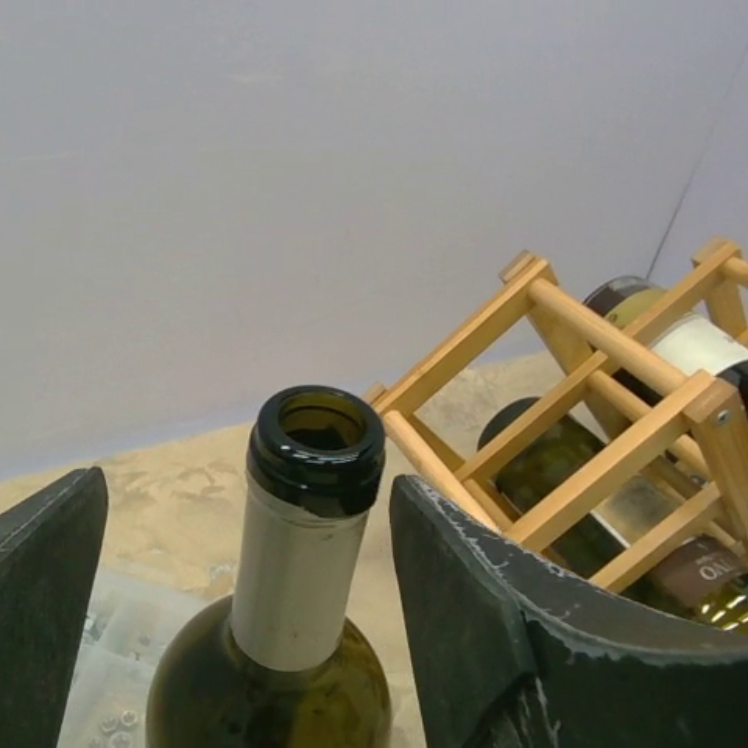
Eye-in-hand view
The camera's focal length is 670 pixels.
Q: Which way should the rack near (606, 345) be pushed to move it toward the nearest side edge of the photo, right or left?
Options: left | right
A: right
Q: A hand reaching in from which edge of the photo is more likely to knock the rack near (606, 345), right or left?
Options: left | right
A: right
